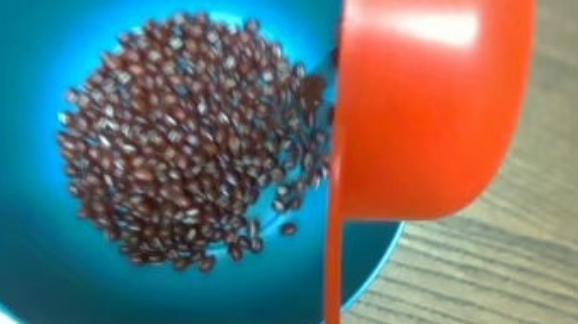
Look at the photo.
Query: How far from the spot at pixel (x=284, y=312) is the spot at pixel (x=317, y=12)? Use centimetres. Number only.
Result: 12.1
Query: Report the point-to-point distance between the spot at pixel (x=257, y=138) and the spot at pixel (x=203, y=48). Use centimetres. Number only.
Result: 4.5
Query: What's the depth to the spot at pixel (x=203, y=48)? Use centimetres. Number only.
Result: 24.8
Query: Tell me if the spot at pixel (x=14, y=126) is beyond 30 cm from the camera. Return a boolean.
Result: false
Query: What depth does the camera see the spot at pixel (x=284, y=312) at? Use centimetres. Number only.
Result: 21.2
Query: Looking at this photo, what's the depth of the spot at pixel (x=317, y=12)? Use centimetres. Number only.
Result: 22.7
Query: Straight-line distance, the spot at pixel (x=113, y=9) to the spot at pixel (x=14, y=126)? Use centimetres. Number only.
Result: 6.1
Query: I'd like the distance from the camera to the spot at pixel (x=36, y=106). Use centimetres. Number only.
Result: 23.7
